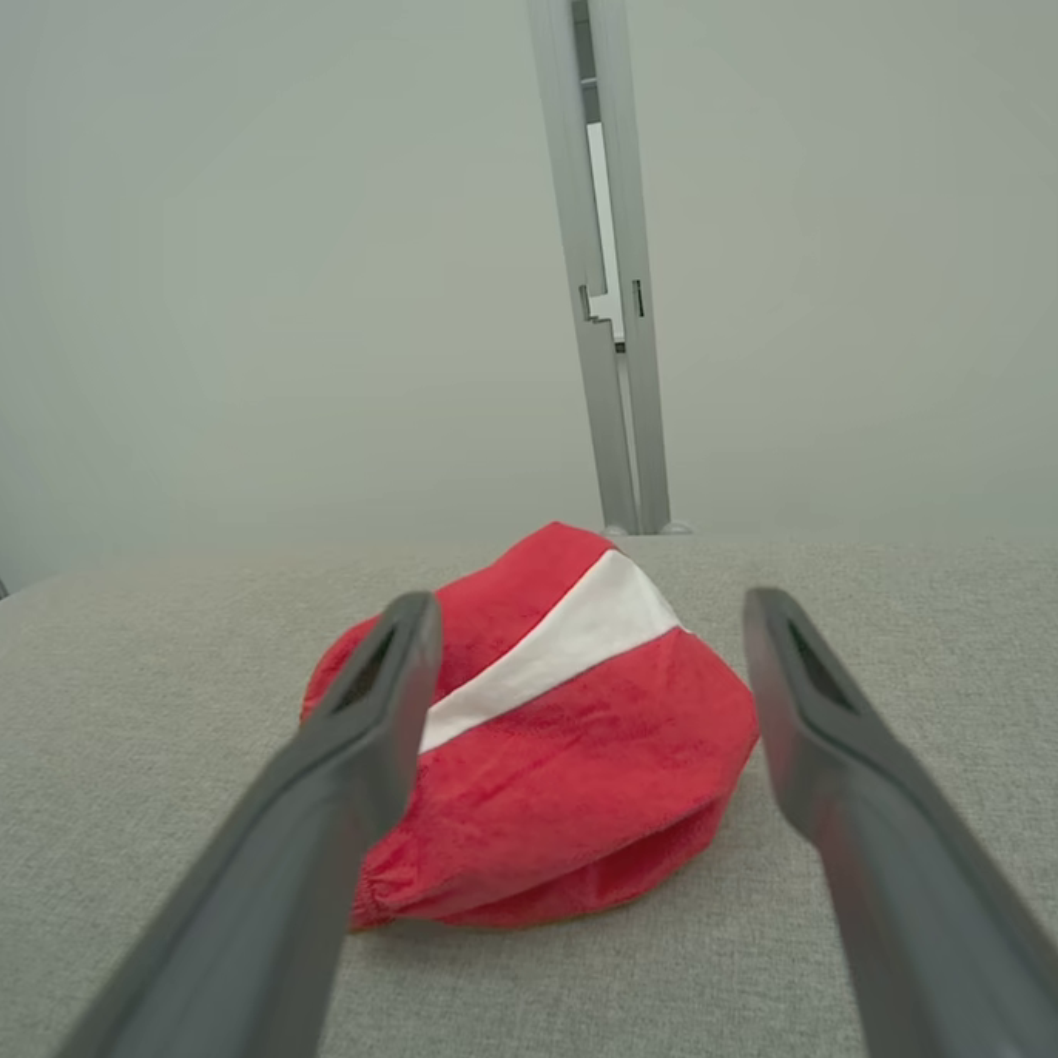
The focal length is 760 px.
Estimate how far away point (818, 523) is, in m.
0.806
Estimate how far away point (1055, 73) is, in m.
0.592
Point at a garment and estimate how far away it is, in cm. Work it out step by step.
Pixel: (566, 739)
Edge pixels: (526, 923), (626, 557)
Size in pixels = √((626 − 526)² + (923 − 557)²) = 379 px
True size ≈ 12.6 cm
Distance = focal length × true size / size in pixels = 760 × 12.6 / 379 = 25.3 cm
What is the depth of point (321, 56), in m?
0.731
